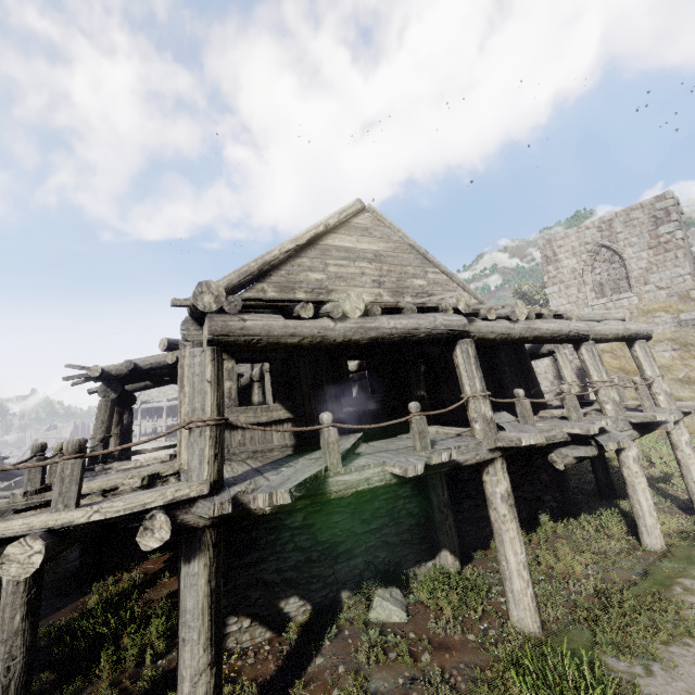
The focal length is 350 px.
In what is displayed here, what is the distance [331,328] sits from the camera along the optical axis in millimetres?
5348

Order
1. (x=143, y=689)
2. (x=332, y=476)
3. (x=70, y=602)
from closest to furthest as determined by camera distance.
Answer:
(x=332, y=476) < (x=143, y=689) < (x=70, y=602)

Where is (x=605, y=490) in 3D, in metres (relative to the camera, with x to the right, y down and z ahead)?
(7.91, 4.38, 10.66)

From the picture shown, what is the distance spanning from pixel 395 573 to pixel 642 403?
728cm

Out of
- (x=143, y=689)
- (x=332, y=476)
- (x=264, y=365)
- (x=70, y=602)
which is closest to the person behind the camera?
(x=332, y=476)

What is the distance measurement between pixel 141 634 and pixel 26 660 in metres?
1.65

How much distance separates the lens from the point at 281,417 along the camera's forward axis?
673 centimetres

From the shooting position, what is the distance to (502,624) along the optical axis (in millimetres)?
5562

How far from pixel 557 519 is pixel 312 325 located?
29.2 feet

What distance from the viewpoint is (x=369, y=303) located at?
6.04 meters

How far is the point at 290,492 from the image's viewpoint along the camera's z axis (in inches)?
143

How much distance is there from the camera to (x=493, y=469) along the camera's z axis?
5.82 metres

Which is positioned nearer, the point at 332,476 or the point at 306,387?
the point at 332,476

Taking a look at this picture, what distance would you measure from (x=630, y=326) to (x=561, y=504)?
5134 millimetres

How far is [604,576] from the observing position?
6.63 m

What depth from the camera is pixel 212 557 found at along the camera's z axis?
3814 millimetres

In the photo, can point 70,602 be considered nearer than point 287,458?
No

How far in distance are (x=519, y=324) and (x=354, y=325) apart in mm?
3994

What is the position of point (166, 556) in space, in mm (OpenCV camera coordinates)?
(-4939, 5710, 9492)

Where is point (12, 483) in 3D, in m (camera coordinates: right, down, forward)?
(-26.27, 10.69, 27.25)

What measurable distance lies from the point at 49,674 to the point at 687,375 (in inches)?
899

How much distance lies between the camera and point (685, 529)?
26.9ft

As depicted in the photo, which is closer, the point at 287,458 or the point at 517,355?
the point at 287,458
